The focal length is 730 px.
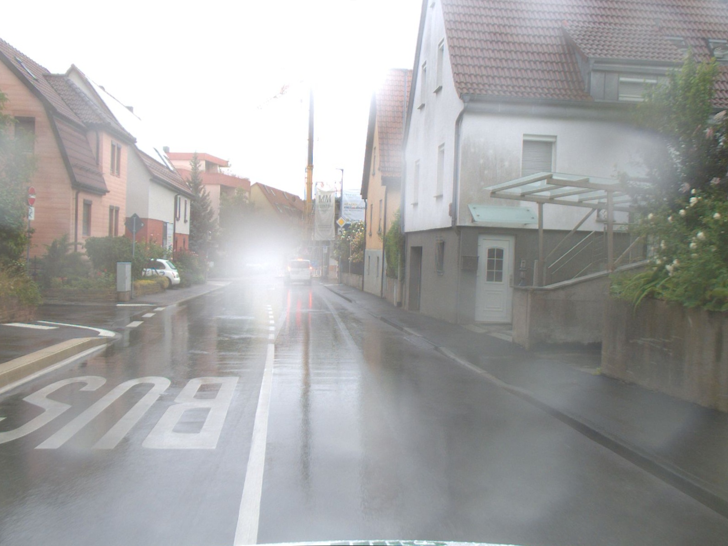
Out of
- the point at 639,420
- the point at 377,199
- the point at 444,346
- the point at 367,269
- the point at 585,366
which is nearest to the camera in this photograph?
the point at 639,420

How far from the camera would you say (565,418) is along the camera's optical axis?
7.54 meters

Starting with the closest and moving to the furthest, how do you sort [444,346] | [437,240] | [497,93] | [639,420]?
[639,420]
[444,346]
[497,93]
[437,240]

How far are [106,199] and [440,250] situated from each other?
1807 centimetres

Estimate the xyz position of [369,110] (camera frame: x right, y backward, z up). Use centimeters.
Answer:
(25, -3694, 781)

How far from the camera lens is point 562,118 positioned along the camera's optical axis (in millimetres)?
18114

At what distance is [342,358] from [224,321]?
2112cm

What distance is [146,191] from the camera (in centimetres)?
4178

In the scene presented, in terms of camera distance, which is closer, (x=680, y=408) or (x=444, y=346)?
(x=680, y=408)

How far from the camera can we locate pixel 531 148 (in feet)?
60.0

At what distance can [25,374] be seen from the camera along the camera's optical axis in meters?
9.33

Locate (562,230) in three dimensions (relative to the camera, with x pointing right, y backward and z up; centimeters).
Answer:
(491, -1832, 99)

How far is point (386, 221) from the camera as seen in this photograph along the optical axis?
31990mm

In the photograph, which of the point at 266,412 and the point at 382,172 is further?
the point at 382,172

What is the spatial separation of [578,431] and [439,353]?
20.3ft

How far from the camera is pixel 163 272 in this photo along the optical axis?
131 ft

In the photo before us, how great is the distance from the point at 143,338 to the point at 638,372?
74.5 ft

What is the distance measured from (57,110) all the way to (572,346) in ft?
73.0

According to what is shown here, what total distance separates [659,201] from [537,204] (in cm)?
892

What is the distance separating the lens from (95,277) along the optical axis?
1211 inches

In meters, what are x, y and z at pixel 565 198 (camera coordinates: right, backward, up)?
(4.59, -16.79, 1.62)

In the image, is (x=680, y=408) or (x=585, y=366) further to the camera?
(x=585, y=366)

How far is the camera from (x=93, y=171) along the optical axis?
30.5 meters
